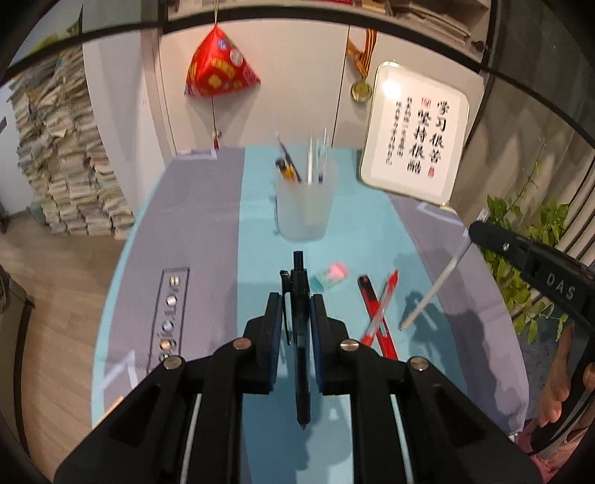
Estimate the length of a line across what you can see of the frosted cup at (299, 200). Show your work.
Real size ≈ 6.6 cm
Edge pixels: (276, 201), (333, 199)
Apparent size = sqrt((333 - 276)^2 + (201 - 199)^2) = 57 px
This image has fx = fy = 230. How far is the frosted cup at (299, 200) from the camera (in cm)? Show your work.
Depth = focal length * real size / apparent size = 230 * 6.6 / 57 = 26.6 cm
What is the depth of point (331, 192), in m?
0.248
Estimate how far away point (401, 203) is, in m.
0.370
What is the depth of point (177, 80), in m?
0.455
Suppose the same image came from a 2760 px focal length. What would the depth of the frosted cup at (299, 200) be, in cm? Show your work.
Depth = focal length * real size / apparent size = 2760 * 6.6 / 57 = 319.6 cm
